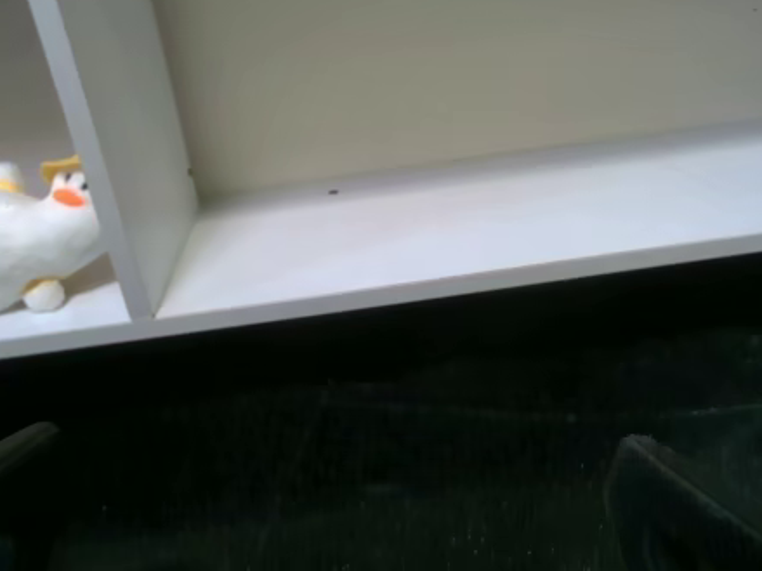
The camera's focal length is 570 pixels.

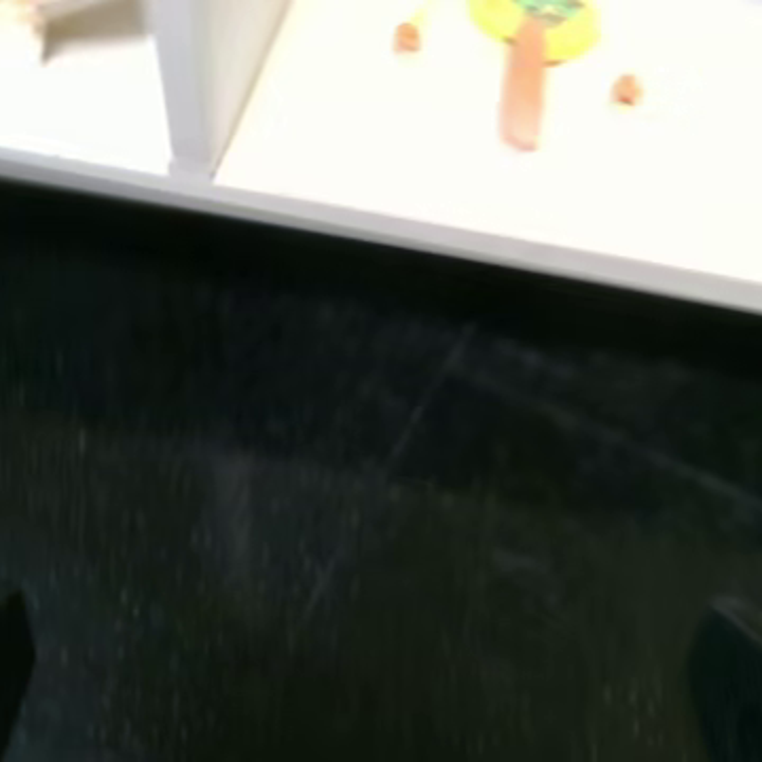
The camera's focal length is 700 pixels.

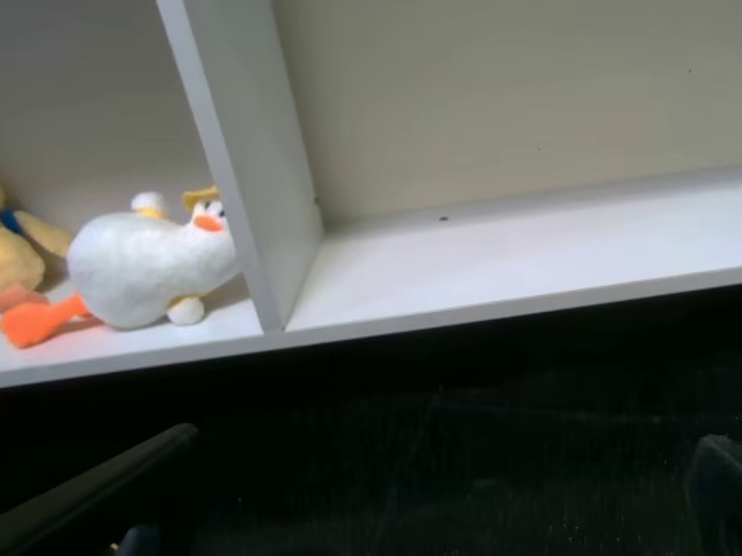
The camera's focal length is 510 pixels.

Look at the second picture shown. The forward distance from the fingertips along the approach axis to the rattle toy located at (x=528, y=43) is 18.1 cm.
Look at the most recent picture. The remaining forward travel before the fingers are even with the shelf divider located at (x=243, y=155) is 21.6 cm.
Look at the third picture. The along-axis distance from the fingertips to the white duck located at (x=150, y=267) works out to 20.4 cm.
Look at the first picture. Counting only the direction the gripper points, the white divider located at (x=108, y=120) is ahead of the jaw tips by 21.6 cm.
